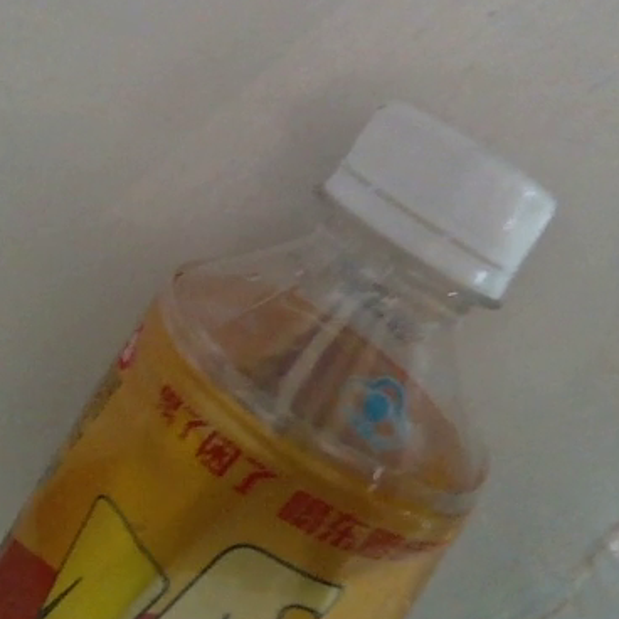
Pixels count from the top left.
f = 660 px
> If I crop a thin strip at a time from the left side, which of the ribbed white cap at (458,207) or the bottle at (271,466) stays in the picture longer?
the ribbed white cap
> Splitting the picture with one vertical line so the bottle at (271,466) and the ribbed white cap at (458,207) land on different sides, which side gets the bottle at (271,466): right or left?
left
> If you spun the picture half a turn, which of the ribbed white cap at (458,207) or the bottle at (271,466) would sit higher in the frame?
the bottle
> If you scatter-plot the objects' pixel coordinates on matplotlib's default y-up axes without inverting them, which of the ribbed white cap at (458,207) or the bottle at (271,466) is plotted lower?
the ribbed white cap
